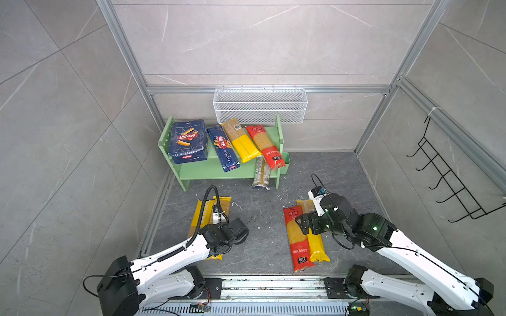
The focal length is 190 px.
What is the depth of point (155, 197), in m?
1.070
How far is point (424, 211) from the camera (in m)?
0.786
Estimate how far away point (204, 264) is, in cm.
81.3
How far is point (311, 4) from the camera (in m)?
0.701
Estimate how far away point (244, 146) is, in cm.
83.2
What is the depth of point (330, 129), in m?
1.138
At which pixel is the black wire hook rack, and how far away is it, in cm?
(475, 211), 59.1 cm
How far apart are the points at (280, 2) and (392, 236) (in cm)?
82.5
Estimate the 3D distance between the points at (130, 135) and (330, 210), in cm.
83.7
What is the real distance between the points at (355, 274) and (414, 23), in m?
0.974
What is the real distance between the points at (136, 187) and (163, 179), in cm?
29.6
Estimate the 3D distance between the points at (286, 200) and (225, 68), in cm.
70.1
